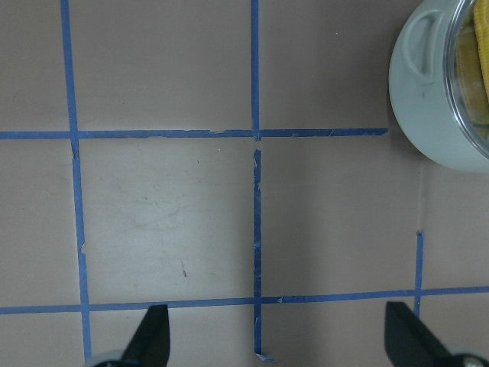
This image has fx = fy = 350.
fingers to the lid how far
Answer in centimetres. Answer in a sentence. The lid is 43.0 centimeters away.
